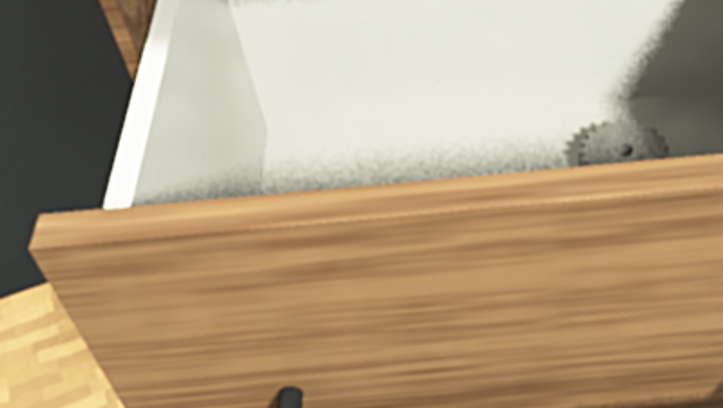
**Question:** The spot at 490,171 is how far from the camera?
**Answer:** Its depth is about 501 millimetres.

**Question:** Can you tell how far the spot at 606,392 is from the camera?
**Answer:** It's roughly 342 millimetres from the lens.

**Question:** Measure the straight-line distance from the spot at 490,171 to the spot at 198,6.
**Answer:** Close to 154 millimetres.

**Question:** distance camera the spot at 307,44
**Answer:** Depth: 502 millimetres.

